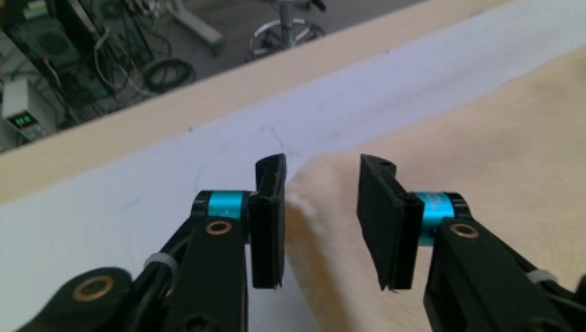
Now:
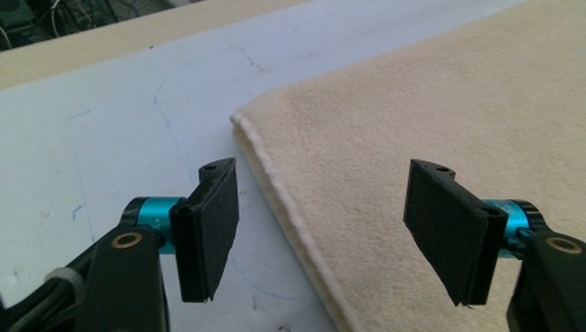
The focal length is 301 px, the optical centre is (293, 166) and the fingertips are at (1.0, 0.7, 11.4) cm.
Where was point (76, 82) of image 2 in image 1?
[126, 169]
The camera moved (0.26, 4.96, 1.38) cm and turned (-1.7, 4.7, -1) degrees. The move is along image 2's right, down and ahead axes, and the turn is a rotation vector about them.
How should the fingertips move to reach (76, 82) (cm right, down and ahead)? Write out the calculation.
In image 1: (126, 169)
Lens distortion: small
With the camera's turn undone = (126, 169) rotated by (1.7, -4.7, 1) degrees = (92, 157)
Shift in y = 157 - 82 = 75 px
Pixels from centre = 157 - 166 = -9 px
Depth = (focal length * move down - pixels from centre * move ahead) / shift = (301 * 4.96 - (-9) * 1.38) / 75 = (1492.96 - (-12.42)) / 75 = 1505.38 / 75 = 20.1 cm
Right of the camera ≈ -14.7 cm
Down from the camera ≈ -5.6 cm
From the fingertips = (right, down, depth) - fingertips = (-14.7, -5.6, 20.1) - (1.0, 0.7, 11.4) = (-15.7, -6.3, 8.7) cm
Would the fingertips close on that exact spot? no
